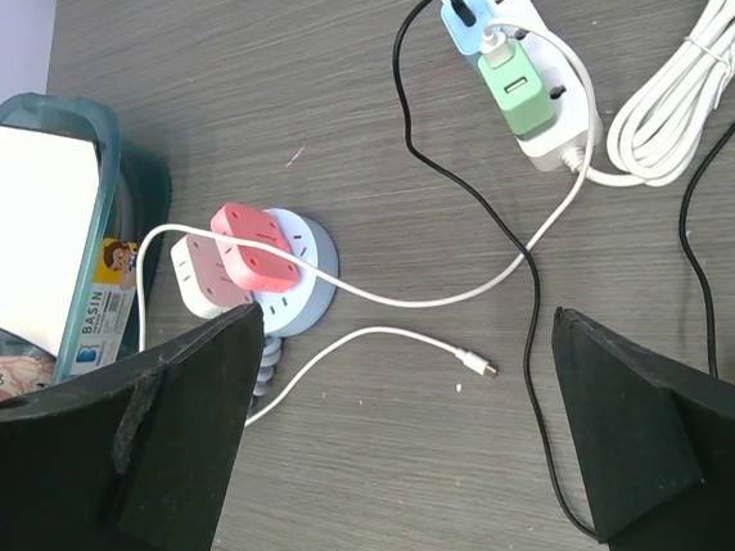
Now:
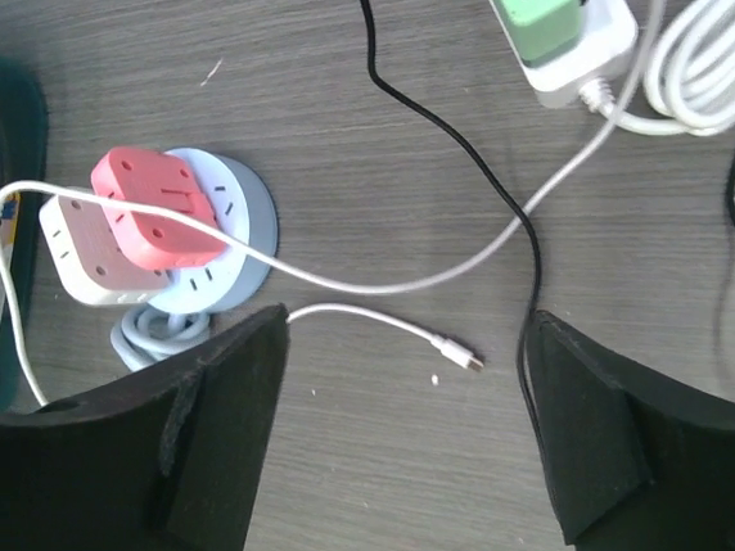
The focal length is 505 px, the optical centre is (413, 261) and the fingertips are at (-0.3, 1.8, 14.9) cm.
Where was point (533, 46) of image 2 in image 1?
[520, 125]
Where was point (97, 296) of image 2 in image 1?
[206, 308]
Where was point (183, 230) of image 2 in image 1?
[271, 260]
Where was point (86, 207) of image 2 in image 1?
[203, 245]
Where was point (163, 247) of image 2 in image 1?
[257, 272]
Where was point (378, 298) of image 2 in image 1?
[414, 320]
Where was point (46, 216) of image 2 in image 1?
[176, 251]
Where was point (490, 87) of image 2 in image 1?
[499, 159]
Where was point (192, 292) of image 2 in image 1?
[270, 315]
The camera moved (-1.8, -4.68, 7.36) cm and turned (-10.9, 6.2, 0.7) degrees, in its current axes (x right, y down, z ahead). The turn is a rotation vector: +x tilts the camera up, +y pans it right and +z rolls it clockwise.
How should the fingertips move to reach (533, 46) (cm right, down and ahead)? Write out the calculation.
In image 1: (520, 125)
Lens distortion: small
Without the rotation = (520, 125) rotated by (10.9, -6.2, -0.7) degrees = (467, 17)
Disparity in x = 467 - 533 = -66 px
Pixels from centre = 467 - 413 = 54 px
Depth = (focal length * move right - pixels from centre * move ahead) / disparity = (505 * (-1.8) - 54 * 7.36) / (-66) = (-909 - 397.44) / (-66) = -1306.44 / (-66) = 19.8 cm
Right of the camera = (x - centre x) * depth / focal length = (533 - 413) * 19.8 / 505 = 4.7 cm
Down from the camera = (y - centre y) * depth / focal length = (46 - 261) * 19.8 / 505 = -8.4 cm
Offset = (right, down, depth) - fingertips = (4.7, -8.4, 19.8) - (-0.3, 1.8, 14.9) = (5.0, -10.2, 4.9) cm
Would the fingertips close on that exact spot? no
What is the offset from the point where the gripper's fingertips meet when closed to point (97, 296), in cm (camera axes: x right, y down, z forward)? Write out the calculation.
In image 1: (206, 308)
Lens distortion: small
Without the rotation = (206, 308) rotated by (10.9, -6.2, -0.7) degrees = (139, 214)
Disparity in y = 214 - 296 = -82 px
Pixels from centre = 214 - 261 = -47 px
Depth = (focal length * move down - pixels from centre * move ahead) / disparity = (505 * (-4.68) - (-47) * 7.36) / (-82) = (-2363.4 - (-345.92)) / (-82) = -2017.48 / (-82) = 24.6 cm
Right of the camera ~ -15.6 cm
Down from the camera ~ 1.7 cm
Offset = (right, down, depth) - fingertips = (-15.6, 1.7, 24.6) - (-0.3, 1.8, 14.9) = (-15.3, -0.1, 9.7) cm
Would the fingertips close on that exact spot? no
